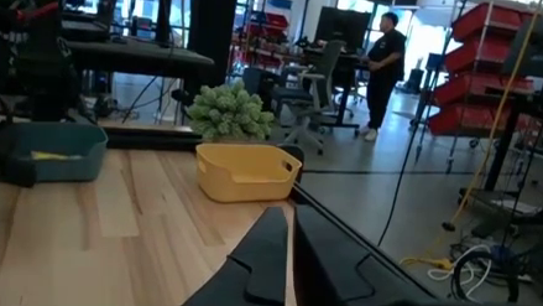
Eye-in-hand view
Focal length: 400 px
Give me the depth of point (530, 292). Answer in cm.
Around 215.2 cm
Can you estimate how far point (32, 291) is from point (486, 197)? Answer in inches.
Around 132.8 in
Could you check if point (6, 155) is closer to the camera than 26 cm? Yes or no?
No
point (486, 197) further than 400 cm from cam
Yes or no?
No
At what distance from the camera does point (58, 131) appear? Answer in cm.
Around 60.9 cm
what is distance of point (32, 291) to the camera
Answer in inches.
Around 13.0 in
